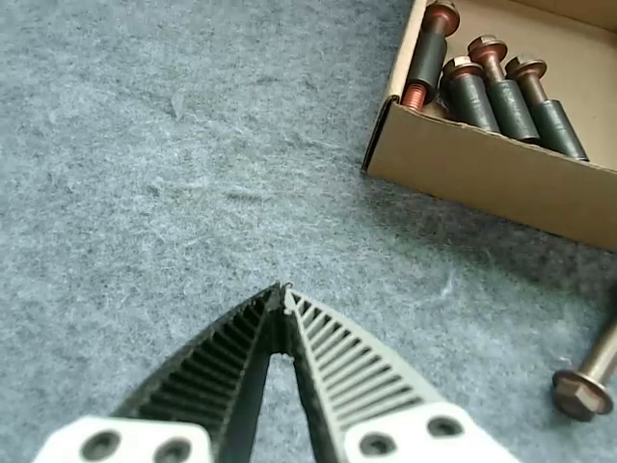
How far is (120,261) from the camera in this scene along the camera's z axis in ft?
0.578

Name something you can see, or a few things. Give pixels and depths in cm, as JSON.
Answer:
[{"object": "bare bolt", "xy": [585, 381], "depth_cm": 15.8}, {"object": "cardboard box", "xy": [481, 173], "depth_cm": 17.6}]

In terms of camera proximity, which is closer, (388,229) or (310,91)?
(388,229)

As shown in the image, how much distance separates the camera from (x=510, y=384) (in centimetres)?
16.8

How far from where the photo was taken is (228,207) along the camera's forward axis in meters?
0.190

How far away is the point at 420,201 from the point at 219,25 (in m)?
0.142

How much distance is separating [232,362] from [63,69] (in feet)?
0.620

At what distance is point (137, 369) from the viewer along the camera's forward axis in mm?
160

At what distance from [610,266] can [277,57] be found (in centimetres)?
18.7

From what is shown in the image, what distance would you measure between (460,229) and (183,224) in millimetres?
121

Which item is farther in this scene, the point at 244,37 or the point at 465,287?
the point at 244,37

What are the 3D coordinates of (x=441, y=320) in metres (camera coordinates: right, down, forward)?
(0.054, 0.036, 0.177)

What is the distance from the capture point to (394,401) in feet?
0.277

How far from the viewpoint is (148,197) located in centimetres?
18.9

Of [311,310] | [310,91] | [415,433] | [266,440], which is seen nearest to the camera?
[415,433]

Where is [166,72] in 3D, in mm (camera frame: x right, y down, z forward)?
(-71, -79, 218)

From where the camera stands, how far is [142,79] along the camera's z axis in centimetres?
21.5

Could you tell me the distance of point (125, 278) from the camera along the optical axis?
0.570ft
